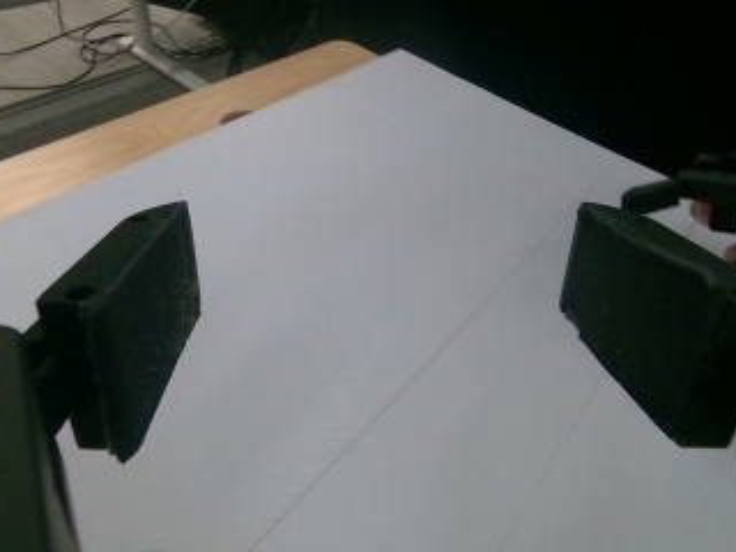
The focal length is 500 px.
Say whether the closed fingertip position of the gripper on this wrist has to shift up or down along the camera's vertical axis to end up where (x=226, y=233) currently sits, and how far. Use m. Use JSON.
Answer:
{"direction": "up", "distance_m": 0.028}

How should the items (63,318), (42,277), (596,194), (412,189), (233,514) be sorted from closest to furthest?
(63,318), (233,514), (42,277), (412,189), (596,194)

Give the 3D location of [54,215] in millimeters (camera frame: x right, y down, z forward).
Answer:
(-241, -47, 372)

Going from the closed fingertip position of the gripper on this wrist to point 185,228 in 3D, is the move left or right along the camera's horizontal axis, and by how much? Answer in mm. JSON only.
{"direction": "left", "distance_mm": 37}

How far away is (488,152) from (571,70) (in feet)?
2.700

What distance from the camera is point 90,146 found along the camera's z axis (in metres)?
0.470

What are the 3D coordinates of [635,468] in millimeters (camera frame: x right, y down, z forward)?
(160, 115, 302)

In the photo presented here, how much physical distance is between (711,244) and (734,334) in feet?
1.522

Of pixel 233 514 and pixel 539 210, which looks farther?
pixel 539 210

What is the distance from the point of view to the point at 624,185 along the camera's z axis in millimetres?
508

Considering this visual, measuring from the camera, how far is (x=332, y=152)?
0.480 m

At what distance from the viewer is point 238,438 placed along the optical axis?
0.275 m

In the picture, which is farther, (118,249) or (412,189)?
(412,189)

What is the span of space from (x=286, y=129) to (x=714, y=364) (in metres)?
0.468

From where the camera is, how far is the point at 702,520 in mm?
286

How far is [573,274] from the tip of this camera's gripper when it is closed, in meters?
0.043

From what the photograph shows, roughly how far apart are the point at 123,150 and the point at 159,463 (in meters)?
0.331

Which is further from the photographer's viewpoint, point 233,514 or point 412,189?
point 412,189

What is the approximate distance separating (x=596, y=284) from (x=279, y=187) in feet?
1.189

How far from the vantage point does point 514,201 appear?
46.9cm

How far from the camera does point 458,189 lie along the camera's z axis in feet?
1.538

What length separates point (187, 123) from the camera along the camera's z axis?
1.698ft

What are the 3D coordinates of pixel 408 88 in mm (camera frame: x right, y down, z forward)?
(47, -220, 586)

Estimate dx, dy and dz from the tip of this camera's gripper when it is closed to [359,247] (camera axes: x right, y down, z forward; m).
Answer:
(-0.007, -0.018, 0.287)

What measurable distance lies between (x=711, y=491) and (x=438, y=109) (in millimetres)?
428

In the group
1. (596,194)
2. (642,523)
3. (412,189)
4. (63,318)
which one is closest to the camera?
(63,318)

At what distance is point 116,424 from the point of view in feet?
0.248
